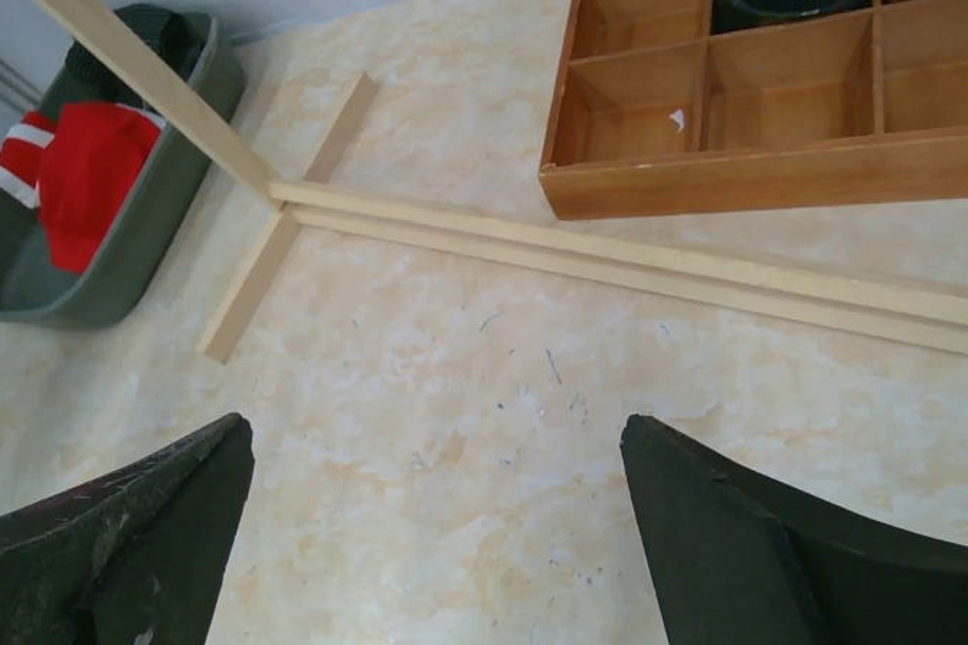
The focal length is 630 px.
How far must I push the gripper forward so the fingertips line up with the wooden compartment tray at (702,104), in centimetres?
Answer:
The forward offset of the wooden compartment tray at (702,104) from the gripper's fingertips along the tool axis is 25.9 cm.
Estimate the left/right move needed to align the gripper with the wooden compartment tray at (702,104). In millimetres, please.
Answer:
I need to move sideways to line up with the wooden compartment tray at (702,104), and the move is 148 mm right.
